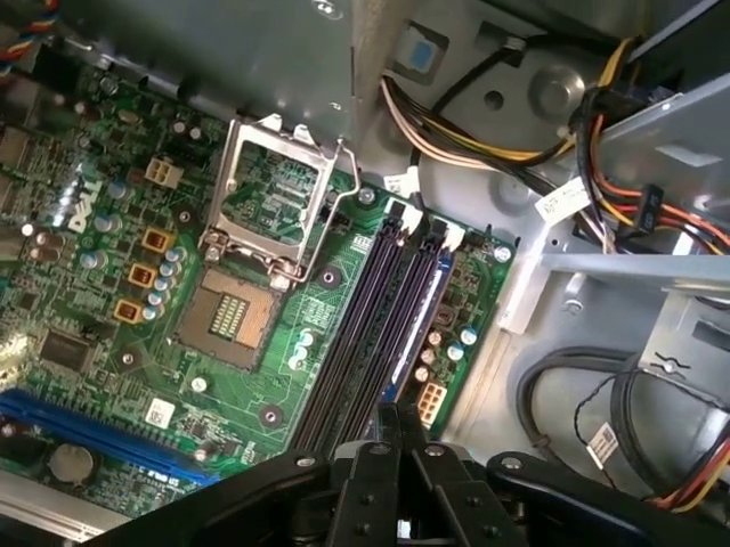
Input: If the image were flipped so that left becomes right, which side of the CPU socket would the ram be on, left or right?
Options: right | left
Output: left
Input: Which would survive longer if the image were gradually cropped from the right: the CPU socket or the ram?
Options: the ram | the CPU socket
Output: the CPU socket
